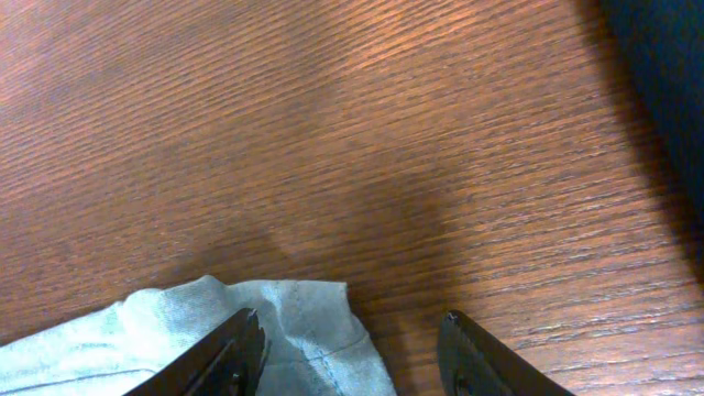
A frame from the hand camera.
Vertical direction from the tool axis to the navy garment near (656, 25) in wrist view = up
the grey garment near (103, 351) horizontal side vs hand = left
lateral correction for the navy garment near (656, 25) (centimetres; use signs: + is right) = 7
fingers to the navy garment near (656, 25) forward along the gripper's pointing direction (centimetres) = 2
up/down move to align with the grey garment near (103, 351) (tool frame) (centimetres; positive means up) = -4
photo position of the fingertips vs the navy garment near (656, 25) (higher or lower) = lower
